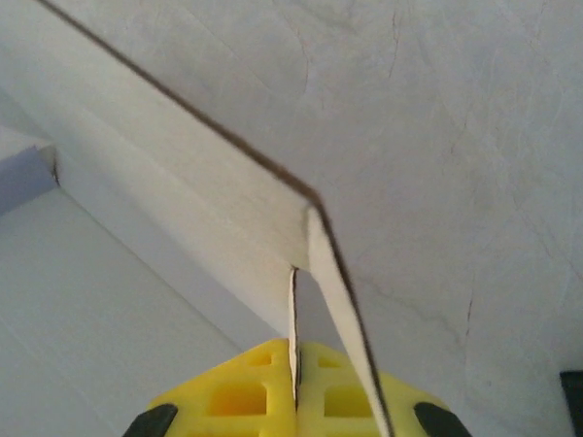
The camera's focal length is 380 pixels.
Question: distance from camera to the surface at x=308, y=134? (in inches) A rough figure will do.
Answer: 9 inches

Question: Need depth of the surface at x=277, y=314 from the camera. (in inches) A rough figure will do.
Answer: 8 inches

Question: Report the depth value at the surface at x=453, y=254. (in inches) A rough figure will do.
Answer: 8 inches

